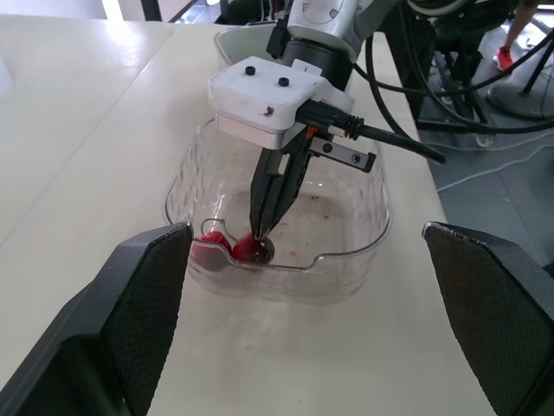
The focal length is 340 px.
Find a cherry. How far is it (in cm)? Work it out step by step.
Pixel: (248, 250)
Opposite edges: (235, 244), (273, 254)
Size in pixels = √((273 - 235)² + (254 - 244)²) = 39 px
Real size ≈ 3.1 cm
Distance = focal length · real size / size in pixels = 340 · 3.1 / 39 = 27.0 cm
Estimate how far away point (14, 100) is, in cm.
45.8
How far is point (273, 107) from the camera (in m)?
0.162
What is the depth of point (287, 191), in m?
0.241
